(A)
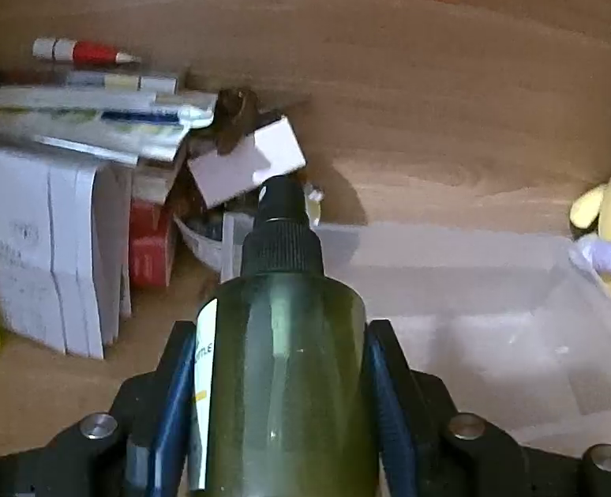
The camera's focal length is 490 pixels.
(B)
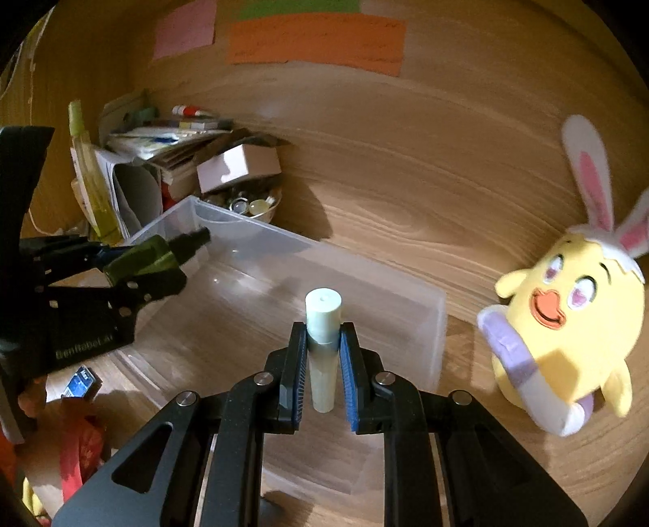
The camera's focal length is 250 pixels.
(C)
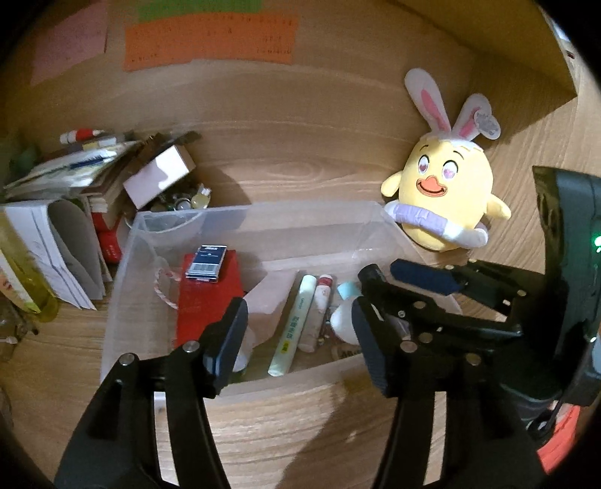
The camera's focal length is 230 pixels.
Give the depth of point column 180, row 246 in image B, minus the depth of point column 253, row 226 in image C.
-6.3cm
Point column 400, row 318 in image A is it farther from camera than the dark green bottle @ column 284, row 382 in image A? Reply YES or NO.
YES
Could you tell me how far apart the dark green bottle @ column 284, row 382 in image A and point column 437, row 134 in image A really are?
around 33.5cm
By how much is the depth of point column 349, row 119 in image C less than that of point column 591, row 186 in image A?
11.9cm
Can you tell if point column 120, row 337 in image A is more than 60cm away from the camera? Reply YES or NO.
NO
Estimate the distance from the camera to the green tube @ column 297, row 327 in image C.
around 18.9cm
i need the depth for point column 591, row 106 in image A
around 35.8cm
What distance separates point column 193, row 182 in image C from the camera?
around 25.4cm
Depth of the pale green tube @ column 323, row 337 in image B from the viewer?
around 10.8cm
